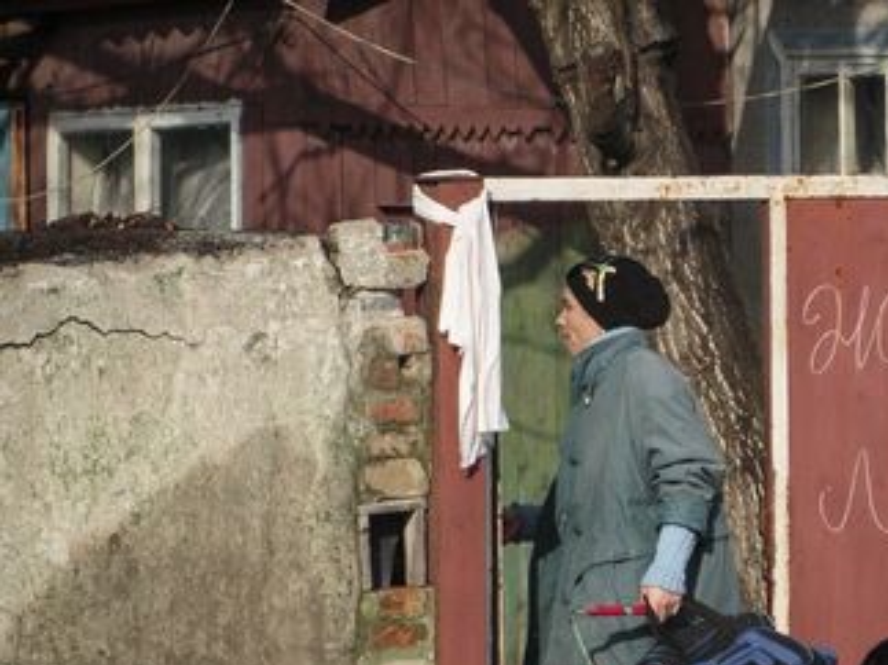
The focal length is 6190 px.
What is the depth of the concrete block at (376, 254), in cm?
1642.5
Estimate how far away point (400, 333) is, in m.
16.503
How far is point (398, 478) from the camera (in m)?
16.642
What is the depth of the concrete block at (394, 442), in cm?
1661.1
